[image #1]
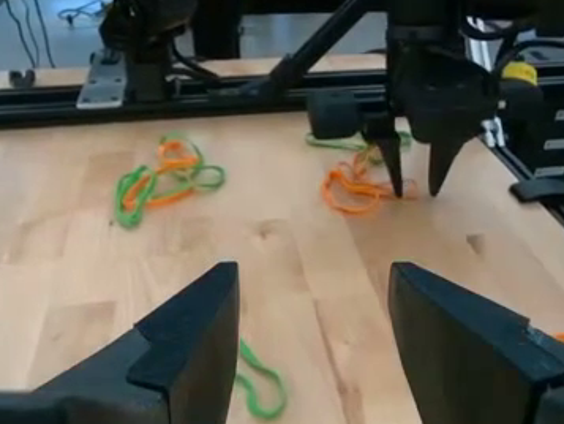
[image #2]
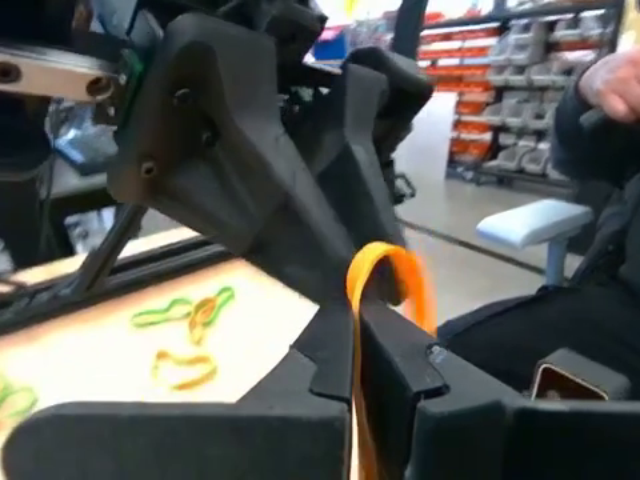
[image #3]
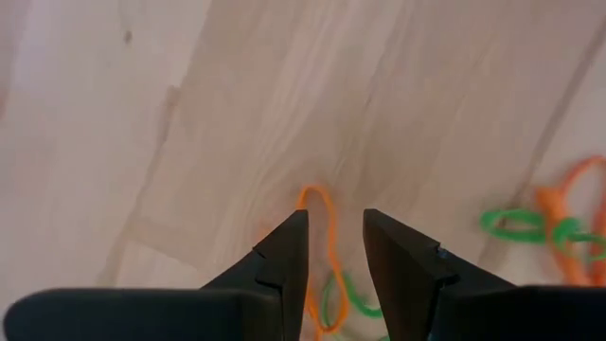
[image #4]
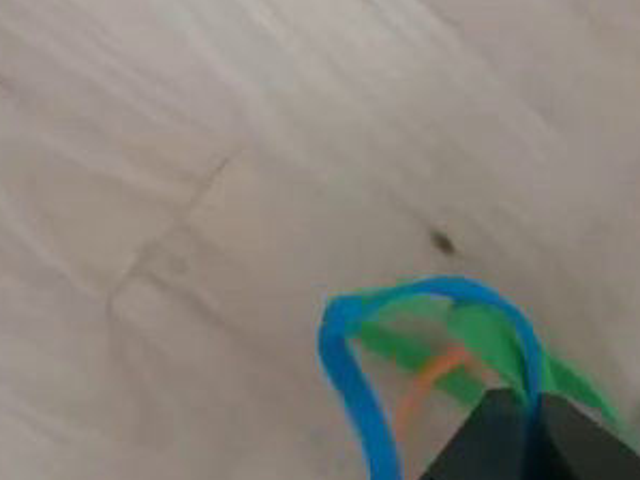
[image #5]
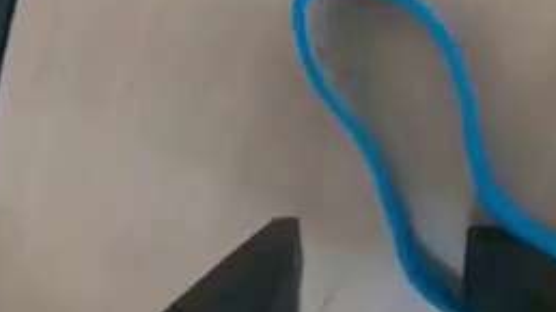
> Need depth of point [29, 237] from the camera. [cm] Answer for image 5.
Somewhere near 12.7 centimeters.
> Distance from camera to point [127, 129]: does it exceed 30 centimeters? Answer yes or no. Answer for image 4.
No.
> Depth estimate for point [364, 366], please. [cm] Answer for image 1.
Its depth is about 32.5 centimeters.
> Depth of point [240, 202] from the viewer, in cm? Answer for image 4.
That's 15.4 centimeters.
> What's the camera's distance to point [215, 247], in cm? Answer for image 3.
Roughly 17.4 centimeters from the viewpoint.
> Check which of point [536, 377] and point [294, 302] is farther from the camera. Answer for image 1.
Point [294, 302] lies farther out.
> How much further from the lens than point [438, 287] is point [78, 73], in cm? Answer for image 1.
Point [78, 73] is farther by 58.5 centimeters.
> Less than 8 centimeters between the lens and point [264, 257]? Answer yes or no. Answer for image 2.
No.
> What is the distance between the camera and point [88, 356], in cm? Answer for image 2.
I'd say 40.1 centimeters.
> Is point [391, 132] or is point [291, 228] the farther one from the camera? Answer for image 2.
Point [391, 132] is more distant.
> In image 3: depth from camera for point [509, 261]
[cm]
I'd estimate 16.7 centimeters.
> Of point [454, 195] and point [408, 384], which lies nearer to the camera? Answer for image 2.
The closer one is point [408, 384].
